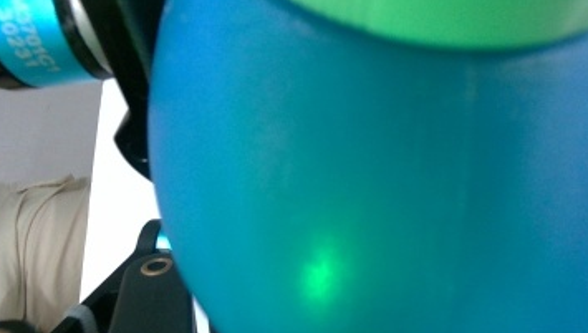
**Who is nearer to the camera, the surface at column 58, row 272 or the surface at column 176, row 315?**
The surface at column 176, row 315.

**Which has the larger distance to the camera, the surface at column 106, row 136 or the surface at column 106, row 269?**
The surface at column 106, row 136.

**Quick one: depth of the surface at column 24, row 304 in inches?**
13.7 inches.

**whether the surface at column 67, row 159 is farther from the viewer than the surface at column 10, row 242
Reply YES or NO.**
YES.

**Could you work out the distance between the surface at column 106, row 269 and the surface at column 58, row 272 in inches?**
7.7 inches.

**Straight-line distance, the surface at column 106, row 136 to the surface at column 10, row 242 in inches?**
7.8 inches.

